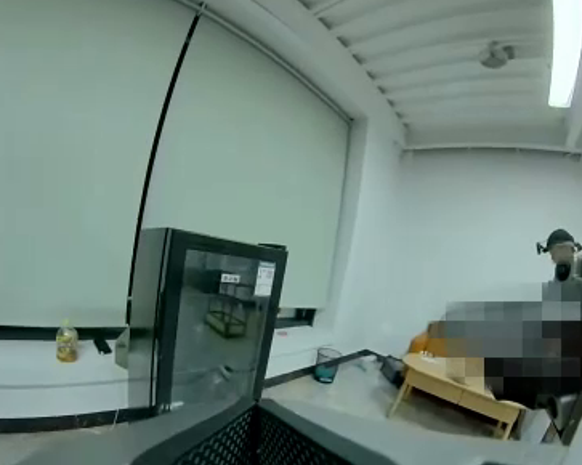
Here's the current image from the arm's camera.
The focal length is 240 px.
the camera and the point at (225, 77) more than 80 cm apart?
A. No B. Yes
B
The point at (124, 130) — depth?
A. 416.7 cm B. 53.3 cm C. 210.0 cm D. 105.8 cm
D
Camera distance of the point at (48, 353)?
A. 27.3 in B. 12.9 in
A
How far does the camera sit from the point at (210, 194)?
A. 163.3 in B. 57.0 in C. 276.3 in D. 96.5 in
B
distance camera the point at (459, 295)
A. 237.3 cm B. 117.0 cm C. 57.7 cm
A
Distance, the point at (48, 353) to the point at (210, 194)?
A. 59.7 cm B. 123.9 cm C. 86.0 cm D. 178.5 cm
B
